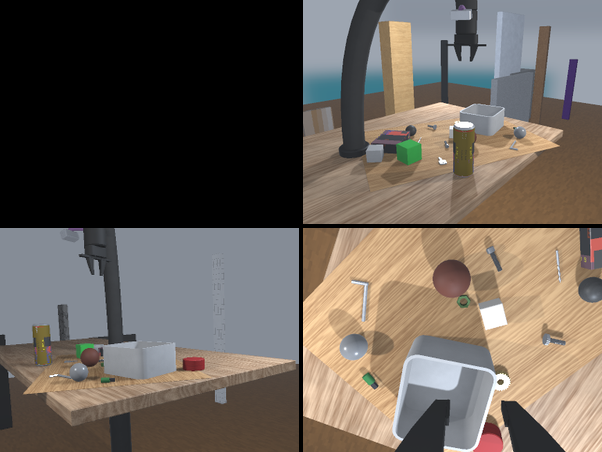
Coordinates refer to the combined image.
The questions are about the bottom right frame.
Using the gripper's own axes, the move from the fingertips to the ball near (451,278) is 2 centimetres left, 3 centimetres up and 22 centimetres forward.
The gripper's remaining advance to be level with the drill bit is 27 centimetres.
The bolt near (494,258) is at a depth of 37 centimetres.
Between the nut and the bin, the closer to the fingers is the nut.
Measured at the fingertips, my distance to the cube near (492,313) is 24 centimetres.
Relative to where the gripper currently aims, the bolt near (494,258) lies 4 centimetres right and 6 centimetres up.
Lining my fingers up with the drill bit takes a sideways move of 15 centimetres right.
